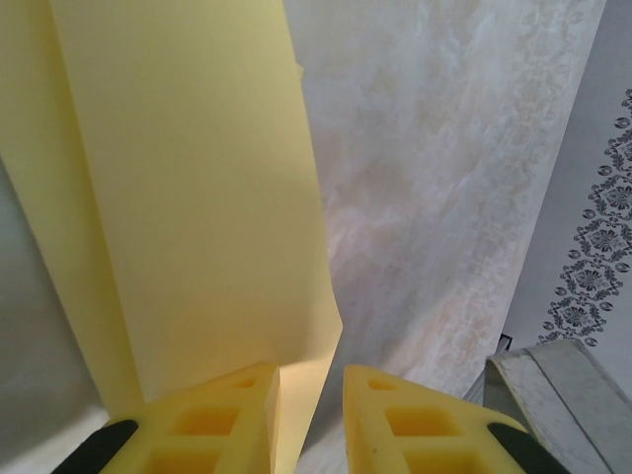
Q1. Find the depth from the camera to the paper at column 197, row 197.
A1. 0.088 metres

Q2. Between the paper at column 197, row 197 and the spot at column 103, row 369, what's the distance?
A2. 0.043 metres

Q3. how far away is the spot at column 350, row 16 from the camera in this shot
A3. 0.112 metres

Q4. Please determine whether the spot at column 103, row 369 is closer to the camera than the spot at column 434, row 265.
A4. yes

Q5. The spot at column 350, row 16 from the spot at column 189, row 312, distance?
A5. 0.094 metres

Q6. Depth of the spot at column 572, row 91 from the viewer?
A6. 0.398 metres

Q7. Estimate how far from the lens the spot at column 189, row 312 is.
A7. 0.095 metres

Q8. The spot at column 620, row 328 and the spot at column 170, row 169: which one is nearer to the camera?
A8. the spot at column 170, row 169

